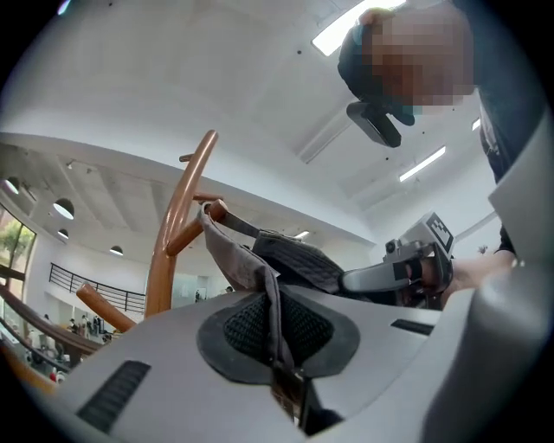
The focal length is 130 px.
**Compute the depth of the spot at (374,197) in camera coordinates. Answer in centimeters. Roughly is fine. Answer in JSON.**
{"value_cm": 318}

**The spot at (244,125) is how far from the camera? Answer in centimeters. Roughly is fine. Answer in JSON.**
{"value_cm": 174}

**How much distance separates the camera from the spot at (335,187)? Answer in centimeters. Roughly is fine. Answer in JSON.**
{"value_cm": 277}

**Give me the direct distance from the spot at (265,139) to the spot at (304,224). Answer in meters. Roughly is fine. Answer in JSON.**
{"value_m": 1.47}

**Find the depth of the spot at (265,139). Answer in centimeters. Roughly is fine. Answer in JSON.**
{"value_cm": 188}

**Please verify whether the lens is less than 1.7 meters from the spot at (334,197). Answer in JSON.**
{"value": false}

